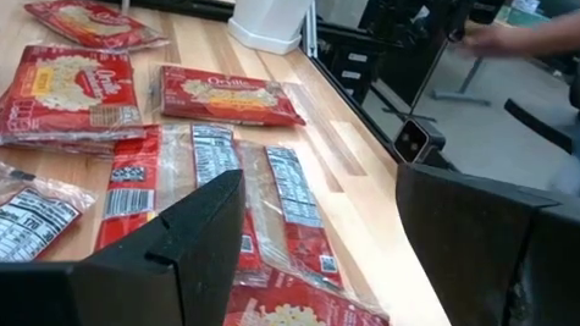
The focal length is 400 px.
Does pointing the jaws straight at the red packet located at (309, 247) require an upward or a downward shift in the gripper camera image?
down
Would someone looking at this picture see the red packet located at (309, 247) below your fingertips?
yes
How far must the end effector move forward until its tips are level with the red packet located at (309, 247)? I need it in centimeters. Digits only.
16.1
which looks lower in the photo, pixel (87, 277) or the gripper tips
pixel (87, 277)
